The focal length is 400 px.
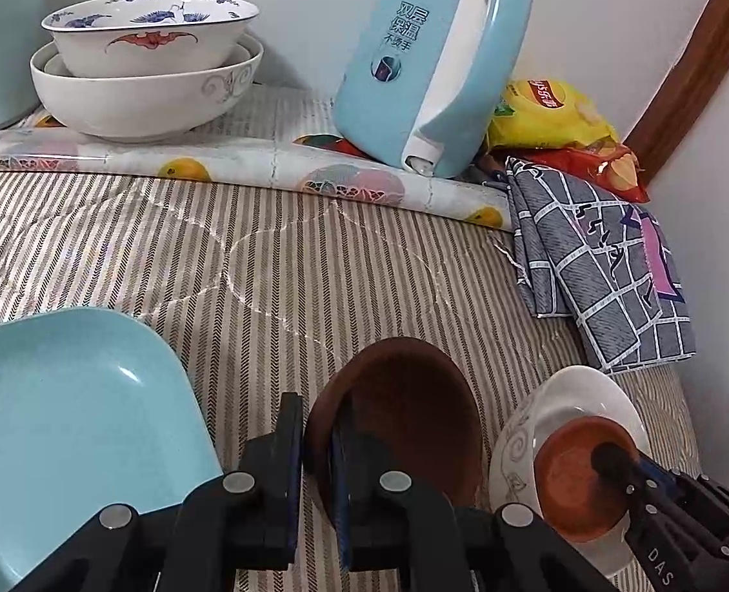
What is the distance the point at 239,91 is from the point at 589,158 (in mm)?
365

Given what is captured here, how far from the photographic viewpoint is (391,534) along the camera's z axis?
2.64 inches

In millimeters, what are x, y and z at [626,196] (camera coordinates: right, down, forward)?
(287, -107, 352)

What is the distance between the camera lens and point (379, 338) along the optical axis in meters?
0.24

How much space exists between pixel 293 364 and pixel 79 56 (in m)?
0.25

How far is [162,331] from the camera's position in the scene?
192 mm

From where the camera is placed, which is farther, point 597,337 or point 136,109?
point 597,337

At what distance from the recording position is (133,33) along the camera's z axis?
0.574 ft

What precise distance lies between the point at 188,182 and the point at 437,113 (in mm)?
188

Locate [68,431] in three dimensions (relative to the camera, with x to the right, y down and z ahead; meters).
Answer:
(-0.130, 0.061, 0.133)

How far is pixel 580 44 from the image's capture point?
1.272ft

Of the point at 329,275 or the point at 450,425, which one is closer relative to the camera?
the point at 450,425

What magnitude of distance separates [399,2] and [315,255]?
220mm

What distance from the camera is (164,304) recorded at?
20.1cm

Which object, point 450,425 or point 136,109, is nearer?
point 450,425

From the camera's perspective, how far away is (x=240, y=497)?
0.07m

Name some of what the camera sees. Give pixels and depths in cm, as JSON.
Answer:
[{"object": "square blue plate", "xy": [60, 436], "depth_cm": 13.0}, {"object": "dark brown saucer", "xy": [409, 424], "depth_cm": 13.4}]

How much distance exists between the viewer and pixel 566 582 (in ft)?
0.16
